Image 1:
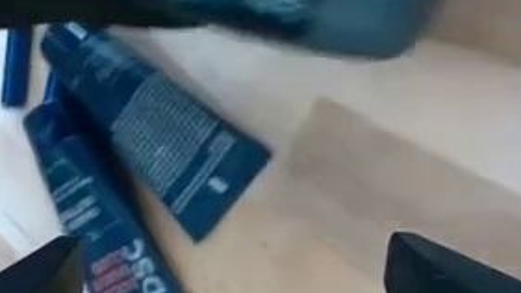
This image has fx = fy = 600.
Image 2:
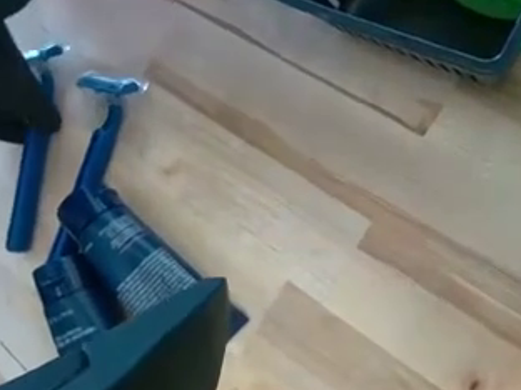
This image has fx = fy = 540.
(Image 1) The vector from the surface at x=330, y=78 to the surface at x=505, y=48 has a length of 5.3 cm.
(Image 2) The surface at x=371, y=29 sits 19.8 cm from the camera.
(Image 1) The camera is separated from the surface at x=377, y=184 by 19.5 cm.
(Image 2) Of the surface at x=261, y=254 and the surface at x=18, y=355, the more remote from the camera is the surface at x=18, y=355.
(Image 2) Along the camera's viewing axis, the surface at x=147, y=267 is 26.5 cm out.
